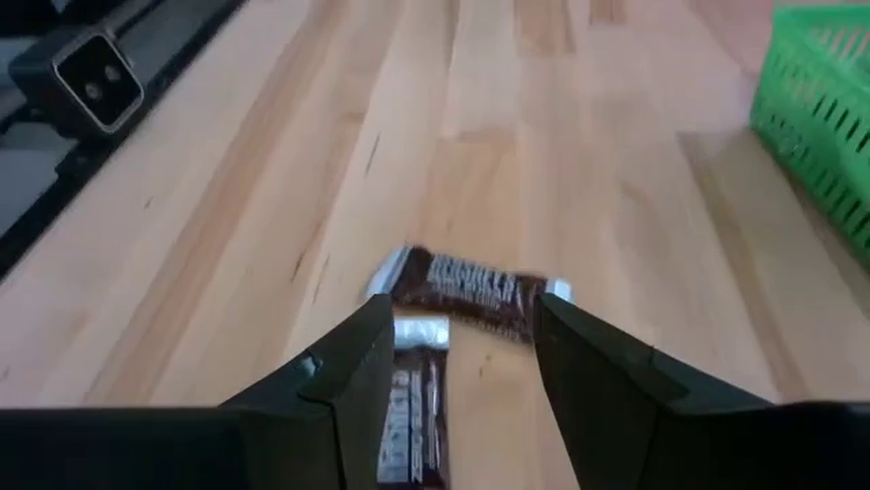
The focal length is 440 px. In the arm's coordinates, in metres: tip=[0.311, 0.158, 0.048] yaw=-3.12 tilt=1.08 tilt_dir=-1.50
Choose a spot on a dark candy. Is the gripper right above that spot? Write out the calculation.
Dark candy: pixel (409, 410)
Going straight down, the gripper lands at: (478, 407)
Gap right in the picture ≈ -0.023 m
Gap up in the picture ≈ -0.004 m
Picture right, in the arm's axes = (cos(yaw), sin(yaw)) = (cos(-3.12), sin(-3.12)) = (-1.000, -0.022)
Picture up, in the arm's axes = (-sin(yaw), cos(yaw)) = (0.022, -1.000)
Move = gap right * picture right + gap up * picture up = -0.023 * (-1.000, -0.022) + (-0.004) * (0.022, -1.000) = (0.023, 0.005) m
New position = tip + move = (0.311, 0.158) + (0.023, 0.005) = (0.334, 0.163) m
Length of the move = sqrt(0.023^2 + 0.005^2) = 0.024 m
Lined up (within 0.02 m)? 0.024 >= 0.02, so no
